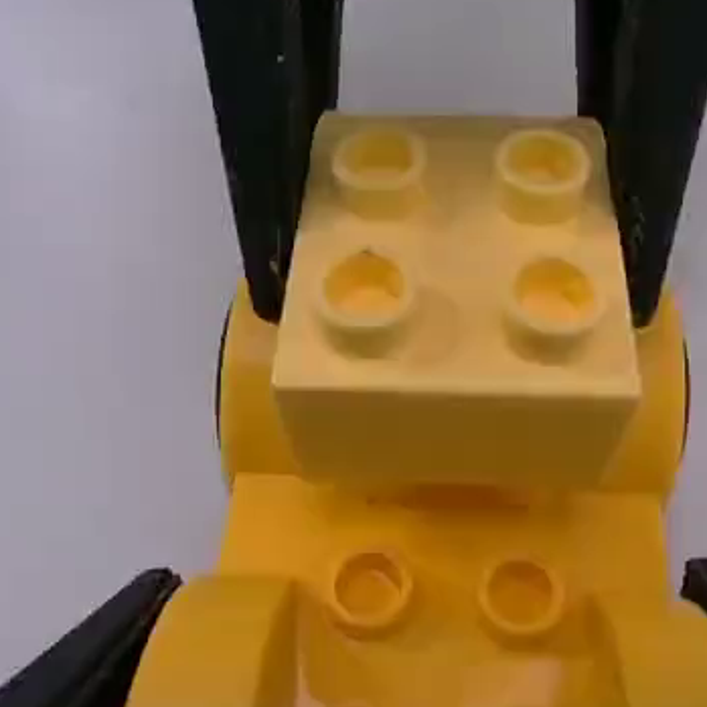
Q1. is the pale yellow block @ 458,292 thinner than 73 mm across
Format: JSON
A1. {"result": true}

